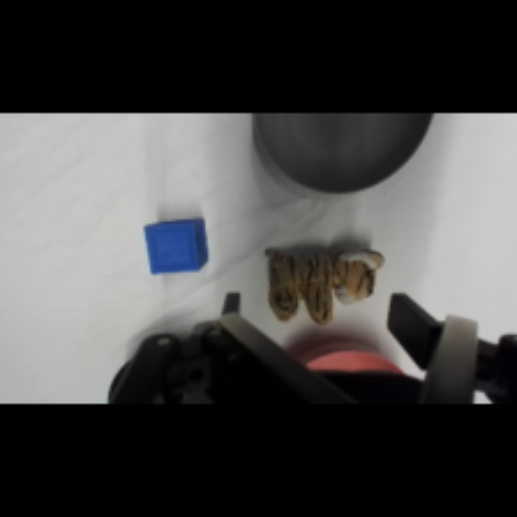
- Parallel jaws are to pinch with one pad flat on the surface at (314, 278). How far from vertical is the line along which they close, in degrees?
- 36°.
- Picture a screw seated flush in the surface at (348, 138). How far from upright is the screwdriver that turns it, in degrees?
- 3°.
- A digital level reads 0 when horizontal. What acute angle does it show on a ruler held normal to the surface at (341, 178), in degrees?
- 27°.
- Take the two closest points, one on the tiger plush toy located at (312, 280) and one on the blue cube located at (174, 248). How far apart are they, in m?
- 0.07 metres.
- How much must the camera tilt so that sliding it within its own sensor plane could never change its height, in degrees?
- 12°.
